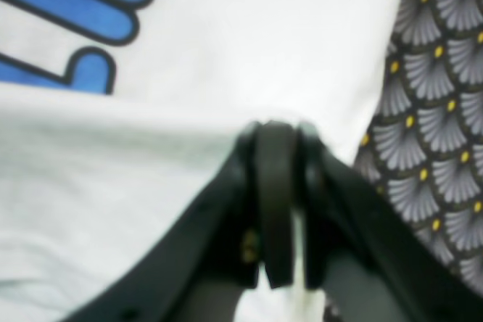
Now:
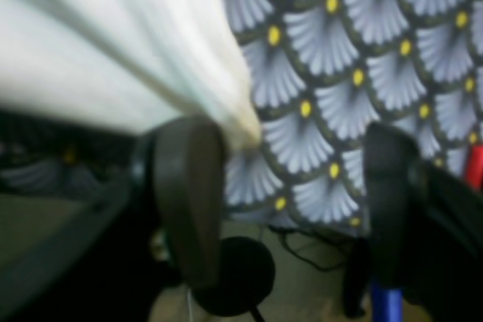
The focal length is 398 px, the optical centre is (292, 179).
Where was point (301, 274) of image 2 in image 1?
out of view
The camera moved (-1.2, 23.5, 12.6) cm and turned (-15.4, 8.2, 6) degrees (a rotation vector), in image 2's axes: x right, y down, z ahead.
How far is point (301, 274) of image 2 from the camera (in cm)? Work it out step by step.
In image 1: out of view, so can't triangulate
Depth ~ 113.8 cm
